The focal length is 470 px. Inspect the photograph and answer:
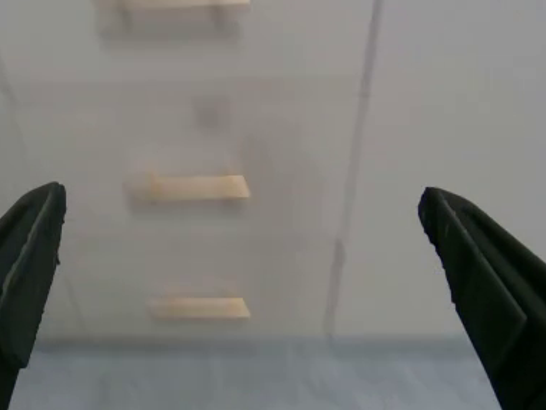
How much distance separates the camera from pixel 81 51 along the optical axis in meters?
0.488

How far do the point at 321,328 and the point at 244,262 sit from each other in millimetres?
185

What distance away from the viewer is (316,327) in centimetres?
76.0

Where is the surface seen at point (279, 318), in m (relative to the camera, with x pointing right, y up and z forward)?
(0.007, -0.180, 0.748)

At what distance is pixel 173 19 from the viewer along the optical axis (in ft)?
1.561

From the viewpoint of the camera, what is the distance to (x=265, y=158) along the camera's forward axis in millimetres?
576

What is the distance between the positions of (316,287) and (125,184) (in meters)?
0.315

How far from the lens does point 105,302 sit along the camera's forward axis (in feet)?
2.372

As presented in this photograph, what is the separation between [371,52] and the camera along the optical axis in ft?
1.659

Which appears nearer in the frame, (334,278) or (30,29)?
(30,29)

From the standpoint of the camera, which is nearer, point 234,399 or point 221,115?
point 221,115

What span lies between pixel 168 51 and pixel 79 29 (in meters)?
0.096

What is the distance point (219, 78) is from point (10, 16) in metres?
0.229

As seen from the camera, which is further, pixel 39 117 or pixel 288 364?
pixel 288 364

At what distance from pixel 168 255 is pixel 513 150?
45.4 centimetres

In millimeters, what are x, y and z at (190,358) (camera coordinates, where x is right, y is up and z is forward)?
(-157, -290, 868)

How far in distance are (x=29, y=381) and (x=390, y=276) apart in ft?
2.173

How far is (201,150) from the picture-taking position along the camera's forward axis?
1.854 ft

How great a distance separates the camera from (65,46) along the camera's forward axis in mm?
484

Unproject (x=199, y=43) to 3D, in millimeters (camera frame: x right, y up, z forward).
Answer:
(-79, 170, 491)

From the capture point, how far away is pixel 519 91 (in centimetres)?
54.0
